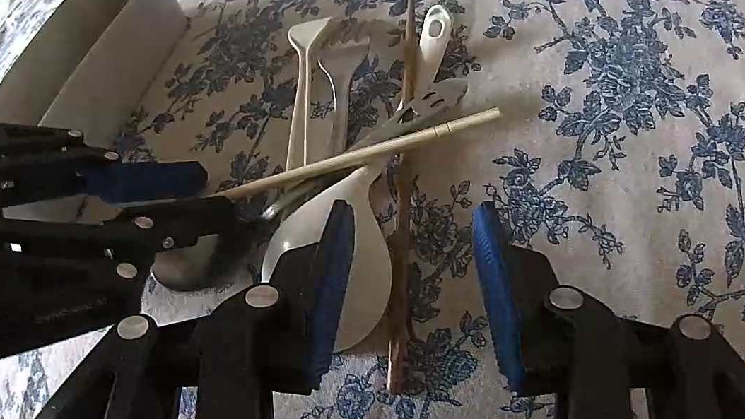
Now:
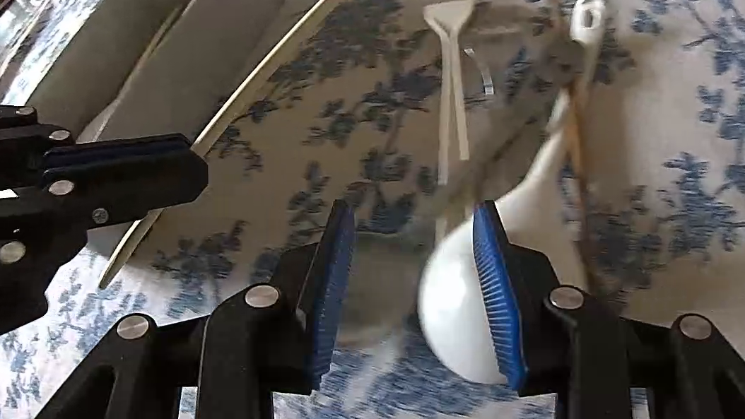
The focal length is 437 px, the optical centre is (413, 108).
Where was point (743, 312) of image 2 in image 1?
hidden
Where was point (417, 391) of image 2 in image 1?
hidden
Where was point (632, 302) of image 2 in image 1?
[445, 287]
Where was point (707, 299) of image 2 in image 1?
hidden
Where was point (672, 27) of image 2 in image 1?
[527, 31]
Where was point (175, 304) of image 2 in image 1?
hidden
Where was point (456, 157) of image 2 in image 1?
[299, 158]
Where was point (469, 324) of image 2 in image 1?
hidden
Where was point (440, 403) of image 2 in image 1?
hidden
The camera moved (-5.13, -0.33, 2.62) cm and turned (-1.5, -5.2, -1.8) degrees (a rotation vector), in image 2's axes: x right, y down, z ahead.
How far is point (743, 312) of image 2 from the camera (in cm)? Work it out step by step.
In image 1: hidden, so can't triangulate
Estimated depth ≈ 10.9 cm
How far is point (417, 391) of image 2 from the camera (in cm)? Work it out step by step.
In image 1: hidden, so can't triangulate
Estimated depth ≈ 12.4 cm
